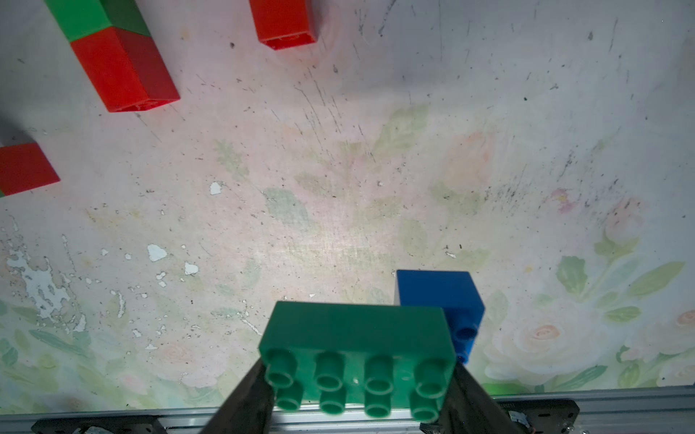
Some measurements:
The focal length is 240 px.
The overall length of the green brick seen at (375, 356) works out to 58 millimeters.
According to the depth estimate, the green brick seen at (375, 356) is 72 millimeters from the camera.
